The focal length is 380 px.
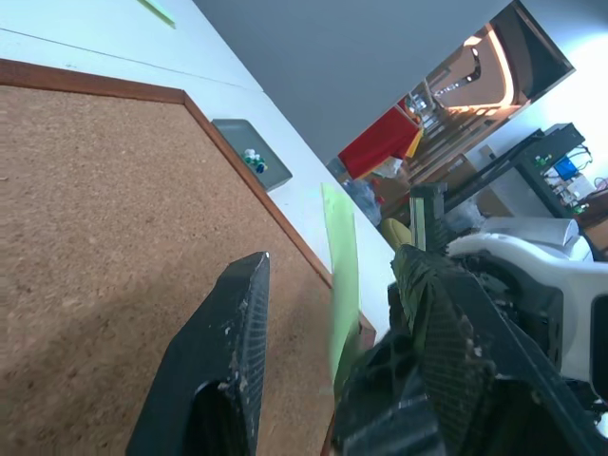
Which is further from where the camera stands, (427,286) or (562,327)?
(562,327)

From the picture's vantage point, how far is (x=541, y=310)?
12.9 cm

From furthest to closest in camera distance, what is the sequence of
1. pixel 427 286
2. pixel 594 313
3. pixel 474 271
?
pixel 474 271
pixel 594 313
pixel 427 286

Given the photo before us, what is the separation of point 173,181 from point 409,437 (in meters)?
0.21

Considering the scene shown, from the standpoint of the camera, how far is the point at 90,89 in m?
0.24

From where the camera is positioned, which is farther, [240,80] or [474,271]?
[240,80]

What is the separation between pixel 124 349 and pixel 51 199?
7.7cm

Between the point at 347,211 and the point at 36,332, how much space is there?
141 millimetres

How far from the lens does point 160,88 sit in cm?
31.6

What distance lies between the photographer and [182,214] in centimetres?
23.7

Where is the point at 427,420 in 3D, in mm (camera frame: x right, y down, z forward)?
(30, 45, 89)

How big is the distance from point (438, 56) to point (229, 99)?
21.39 inches

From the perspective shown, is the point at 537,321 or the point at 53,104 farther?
the point at 53,104

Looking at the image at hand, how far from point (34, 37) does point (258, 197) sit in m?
0.19

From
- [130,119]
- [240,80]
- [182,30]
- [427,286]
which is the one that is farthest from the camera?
[240,80]

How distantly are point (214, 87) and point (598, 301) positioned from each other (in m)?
0.45

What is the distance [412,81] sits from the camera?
83.2cm

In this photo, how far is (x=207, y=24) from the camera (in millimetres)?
635

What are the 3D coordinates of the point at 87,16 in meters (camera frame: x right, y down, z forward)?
(-0.188, -0.190, 0.325)

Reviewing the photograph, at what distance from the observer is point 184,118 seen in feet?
1.06

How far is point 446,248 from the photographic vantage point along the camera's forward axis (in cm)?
15.5

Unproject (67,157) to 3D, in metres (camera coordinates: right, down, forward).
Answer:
(-0.121, -0.038, 0.191)

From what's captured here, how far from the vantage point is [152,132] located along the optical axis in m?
0.27
